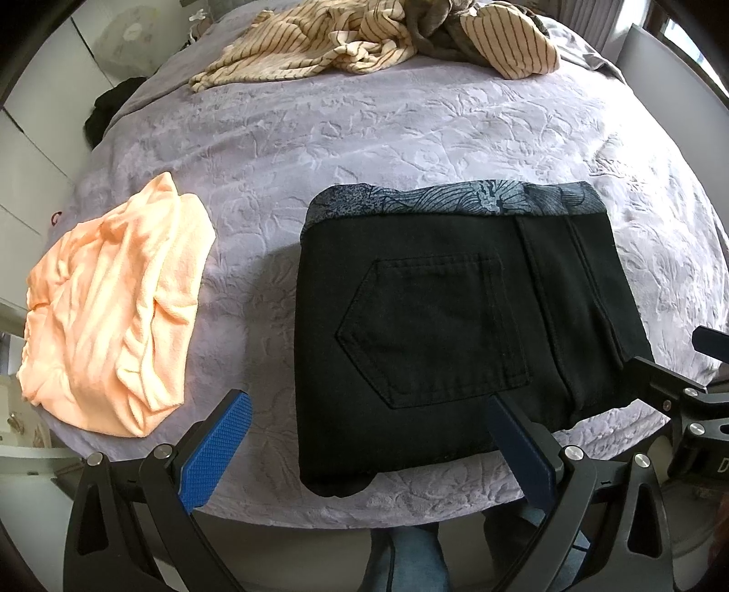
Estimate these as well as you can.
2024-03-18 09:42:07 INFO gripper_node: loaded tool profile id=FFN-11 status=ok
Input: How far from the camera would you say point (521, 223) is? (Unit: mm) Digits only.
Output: 186
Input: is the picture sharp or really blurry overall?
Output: it's mostly sharp, with the fabric textures easy to make out.
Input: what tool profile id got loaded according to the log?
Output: it's FFN-11
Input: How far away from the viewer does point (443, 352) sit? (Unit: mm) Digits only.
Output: 165
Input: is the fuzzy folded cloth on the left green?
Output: no, it's a light orange or peach colour.
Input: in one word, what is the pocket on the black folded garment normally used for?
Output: storage
